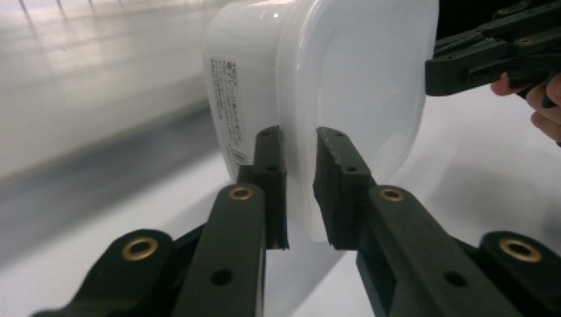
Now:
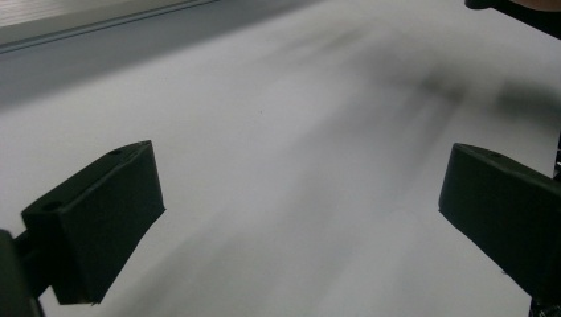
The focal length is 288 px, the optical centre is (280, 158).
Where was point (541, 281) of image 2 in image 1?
on the gripper
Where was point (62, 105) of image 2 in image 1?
[92, 239]
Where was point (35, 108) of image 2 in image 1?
[67, 245]
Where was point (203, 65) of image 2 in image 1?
[223, 182]
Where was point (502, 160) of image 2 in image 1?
on the gripper
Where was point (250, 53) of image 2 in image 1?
hidden
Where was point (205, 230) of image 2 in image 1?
out of view
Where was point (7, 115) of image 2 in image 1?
[42, 255]
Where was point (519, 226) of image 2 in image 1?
on the gripper
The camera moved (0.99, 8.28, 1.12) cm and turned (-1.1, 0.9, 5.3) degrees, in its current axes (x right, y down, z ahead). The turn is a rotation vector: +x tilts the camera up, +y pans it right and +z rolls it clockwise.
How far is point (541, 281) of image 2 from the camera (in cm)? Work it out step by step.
In image 1: it moves with the camera, so can't triangulate
Depth ≈ 6.4 cm
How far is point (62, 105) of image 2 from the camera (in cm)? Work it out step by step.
In image 1: (92, 239)
Lens distortion: small
With the camera's turn undone = (92, 239) rotated by (1.1, -0.9, -5.3) degrees = (95, 251)
Parallax in y = 251 - 105 = 146 px
Pixels from centre = 251 - 158 = 93 px
Depth = (focal length × move down - pixels from centre × move ahead) / parallax = (288 × 8.28 - 93 × 1.12) / 146 = (2384.64 - 104.16) / 146 = 2280.48 / 146 = 15.6 cm
